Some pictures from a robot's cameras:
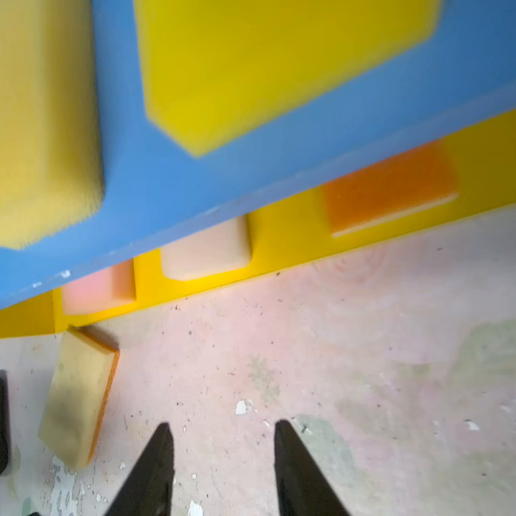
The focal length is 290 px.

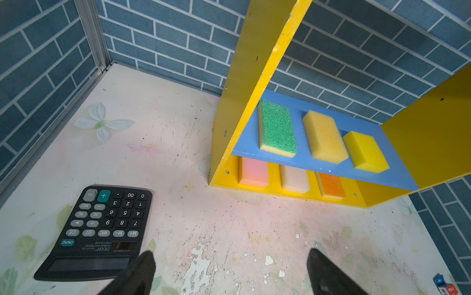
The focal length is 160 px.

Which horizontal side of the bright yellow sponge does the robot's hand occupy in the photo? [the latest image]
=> left
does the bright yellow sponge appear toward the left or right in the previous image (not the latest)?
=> left
